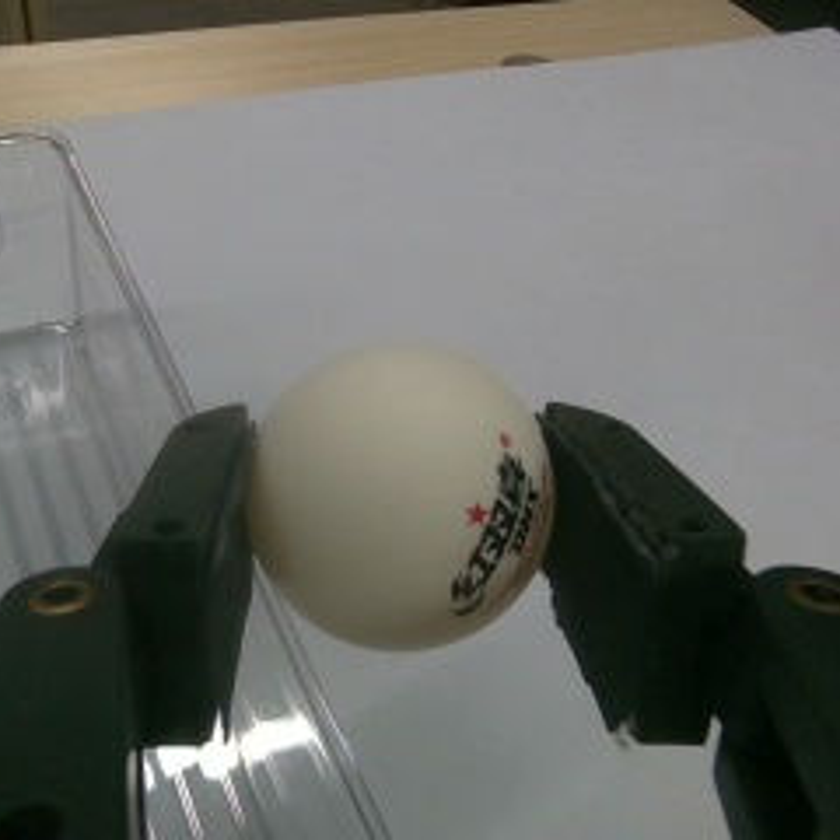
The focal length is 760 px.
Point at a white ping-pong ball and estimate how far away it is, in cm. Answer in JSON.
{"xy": [400, 481], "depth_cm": 7.1}
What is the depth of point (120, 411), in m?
0.246
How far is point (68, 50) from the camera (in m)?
0.398
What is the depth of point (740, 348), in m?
0.315
